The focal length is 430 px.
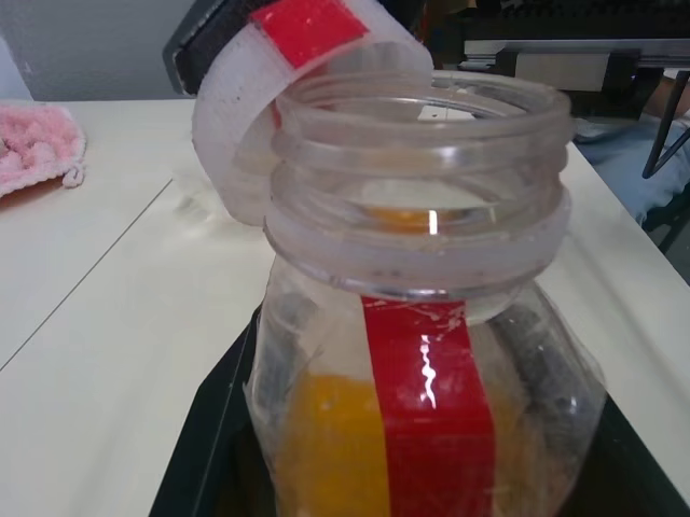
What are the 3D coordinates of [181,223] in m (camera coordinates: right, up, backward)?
(-0.136, 0.029, -0.344)

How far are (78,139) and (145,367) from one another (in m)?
0.387

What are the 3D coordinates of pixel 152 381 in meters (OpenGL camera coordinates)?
(-0.102, -0.064, -0.219)

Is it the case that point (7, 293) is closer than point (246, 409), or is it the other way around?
point (246, 409)

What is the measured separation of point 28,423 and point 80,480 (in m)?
0.050

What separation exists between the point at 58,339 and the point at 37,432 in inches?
2.54

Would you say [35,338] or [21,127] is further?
[21,127]

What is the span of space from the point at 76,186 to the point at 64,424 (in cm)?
29.5

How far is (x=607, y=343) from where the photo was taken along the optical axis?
228 mm

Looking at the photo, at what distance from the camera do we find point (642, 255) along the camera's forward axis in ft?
0.939

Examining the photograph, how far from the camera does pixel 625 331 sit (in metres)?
0.234

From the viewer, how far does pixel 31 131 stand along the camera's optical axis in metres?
0.451

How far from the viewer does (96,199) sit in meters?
0.389

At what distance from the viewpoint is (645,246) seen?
0.295 metres

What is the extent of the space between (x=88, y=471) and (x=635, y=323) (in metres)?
0.286

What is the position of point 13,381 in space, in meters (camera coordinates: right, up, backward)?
(-0.180, -0.066, -0.224)

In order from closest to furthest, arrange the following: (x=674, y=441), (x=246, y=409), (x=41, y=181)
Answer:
1. (x=246, y=409)
2. (x=674, y=441)
3. (x=41, y=181)

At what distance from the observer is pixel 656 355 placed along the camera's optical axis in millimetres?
220

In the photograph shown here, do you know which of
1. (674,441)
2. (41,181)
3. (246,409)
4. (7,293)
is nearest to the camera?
(246,409)

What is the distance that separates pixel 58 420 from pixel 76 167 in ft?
1.043

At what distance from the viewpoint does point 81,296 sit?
10.96 inches

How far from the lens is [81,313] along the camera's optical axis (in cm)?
26.5

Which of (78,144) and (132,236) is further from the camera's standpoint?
(78,144)
